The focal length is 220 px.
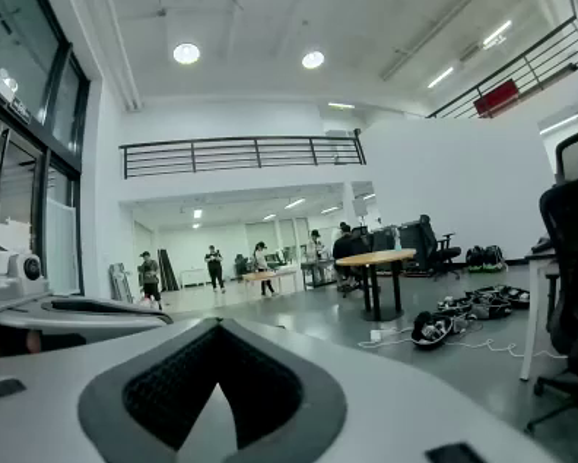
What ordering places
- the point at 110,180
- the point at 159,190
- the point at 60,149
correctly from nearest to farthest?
the point at 60,149
the point at 110,180
the point at 159,190

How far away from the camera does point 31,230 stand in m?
1.300

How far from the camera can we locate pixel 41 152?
1.395 meters

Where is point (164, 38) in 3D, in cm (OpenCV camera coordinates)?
(-245.9, -433.4, 329.9)

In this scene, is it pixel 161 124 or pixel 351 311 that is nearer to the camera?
pixel 351 311

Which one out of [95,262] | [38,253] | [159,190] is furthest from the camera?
[159,190]

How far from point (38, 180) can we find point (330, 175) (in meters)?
5.835

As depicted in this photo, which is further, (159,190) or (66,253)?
(159,190)

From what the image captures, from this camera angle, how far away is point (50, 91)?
143.7cm

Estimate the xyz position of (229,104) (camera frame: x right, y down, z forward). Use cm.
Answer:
(-136.1, -326.1, 497.2)

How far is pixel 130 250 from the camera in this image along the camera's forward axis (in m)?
4.173

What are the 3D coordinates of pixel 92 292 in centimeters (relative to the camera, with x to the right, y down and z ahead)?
(-277.2, 99.5, 234.5)

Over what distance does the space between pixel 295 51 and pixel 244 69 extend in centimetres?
150.2

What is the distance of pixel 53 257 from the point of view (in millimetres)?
1706

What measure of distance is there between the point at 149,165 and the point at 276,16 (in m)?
4.639

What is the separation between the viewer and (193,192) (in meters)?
4.306

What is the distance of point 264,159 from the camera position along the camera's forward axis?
16.978ft

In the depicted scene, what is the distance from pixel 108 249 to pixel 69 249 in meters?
0.805

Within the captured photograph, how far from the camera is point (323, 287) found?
5257 mm

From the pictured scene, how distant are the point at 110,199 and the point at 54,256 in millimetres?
1696

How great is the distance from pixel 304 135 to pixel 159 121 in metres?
3.758

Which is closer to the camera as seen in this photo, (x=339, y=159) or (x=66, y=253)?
(x=66, y=253)

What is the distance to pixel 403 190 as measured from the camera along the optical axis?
5.197 meters
